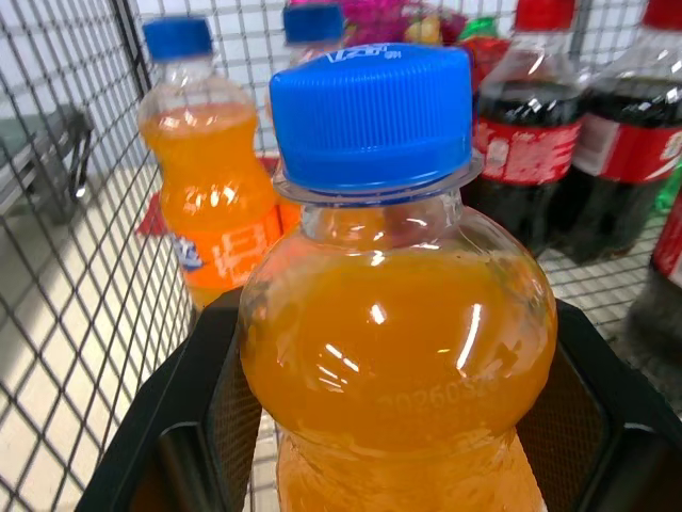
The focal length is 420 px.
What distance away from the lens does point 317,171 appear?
60mm

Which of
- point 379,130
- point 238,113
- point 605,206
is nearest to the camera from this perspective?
point 379,130

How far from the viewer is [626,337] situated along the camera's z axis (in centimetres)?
21.6

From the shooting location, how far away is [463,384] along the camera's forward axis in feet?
0.20

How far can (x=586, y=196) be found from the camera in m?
0.27

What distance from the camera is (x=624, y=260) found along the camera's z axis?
308mm

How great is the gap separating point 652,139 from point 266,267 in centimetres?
25.5

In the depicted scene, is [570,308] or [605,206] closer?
[570,308]

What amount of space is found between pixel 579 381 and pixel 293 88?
0.198 feet

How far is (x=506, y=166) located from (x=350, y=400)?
0.709 feet

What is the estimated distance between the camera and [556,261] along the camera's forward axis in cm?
31.0

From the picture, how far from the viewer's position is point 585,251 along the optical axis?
0.30 m

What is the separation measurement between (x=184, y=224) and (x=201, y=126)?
0.05 metres

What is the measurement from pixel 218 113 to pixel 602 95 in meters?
0.21

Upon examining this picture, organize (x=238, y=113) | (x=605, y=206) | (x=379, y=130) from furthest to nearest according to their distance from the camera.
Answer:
1. (x=605, y=206)
2. (x=238, y=113)
3. (x=379, y=130)

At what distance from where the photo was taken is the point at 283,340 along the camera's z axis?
66 millimetres

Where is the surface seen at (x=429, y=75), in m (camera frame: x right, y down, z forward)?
(0.012, -0.024, 0.055)

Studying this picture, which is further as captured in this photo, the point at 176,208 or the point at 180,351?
the point at 176,208

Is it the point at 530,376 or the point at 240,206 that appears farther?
the point at 240,206

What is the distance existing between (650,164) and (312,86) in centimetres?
26.2

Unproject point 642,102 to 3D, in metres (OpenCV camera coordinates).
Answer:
(0.167, -0.086, 0.230)

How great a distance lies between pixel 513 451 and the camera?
85mm

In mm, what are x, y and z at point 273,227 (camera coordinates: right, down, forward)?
(-38, -17, 237)
